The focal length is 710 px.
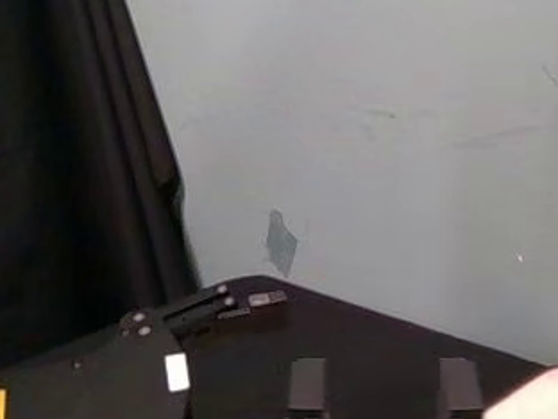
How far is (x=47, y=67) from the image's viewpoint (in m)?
0.912

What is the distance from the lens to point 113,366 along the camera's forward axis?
304mm

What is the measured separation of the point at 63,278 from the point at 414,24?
606 mm

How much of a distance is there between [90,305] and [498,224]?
62.0 cm

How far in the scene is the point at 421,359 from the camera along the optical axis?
54.2cm

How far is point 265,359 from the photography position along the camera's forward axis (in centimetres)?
61.0

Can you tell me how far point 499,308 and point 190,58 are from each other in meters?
0.482

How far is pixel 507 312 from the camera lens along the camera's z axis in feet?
1.696

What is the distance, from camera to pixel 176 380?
294 millimetres

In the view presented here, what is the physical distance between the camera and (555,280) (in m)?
0.468

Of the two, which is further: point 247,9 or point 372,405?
point 247,9

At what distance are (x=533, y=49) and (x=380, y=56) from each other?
0.150 metres

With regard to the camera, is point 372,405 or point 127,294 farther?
point 127,294

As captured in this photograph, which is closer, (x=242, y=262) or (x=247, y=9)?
(x=247, y=9)

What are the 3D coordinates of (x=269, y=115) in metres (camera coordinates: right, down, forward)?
(-0.009, -0.097, 0.722)

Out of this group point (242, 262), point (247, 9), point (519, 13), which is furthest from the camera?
point (242, 262)

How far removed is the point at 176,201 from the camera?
3.205 feet

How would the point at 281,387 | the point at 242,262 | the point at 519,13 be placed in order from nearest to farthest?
the point at 519,13, the point at 281,387, the point at 242,262

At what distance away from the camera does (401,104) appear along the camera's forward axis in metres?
0.551

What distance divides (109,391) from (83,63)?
2.182ft

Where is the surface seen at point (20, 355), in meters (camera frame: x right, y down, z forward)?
(-0.314, 0.177, 0.908)

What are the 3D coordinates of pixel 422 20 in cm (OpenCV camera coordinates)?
(10.6, -13.9, 50.4)

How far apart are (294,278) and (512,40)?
1.339 feet
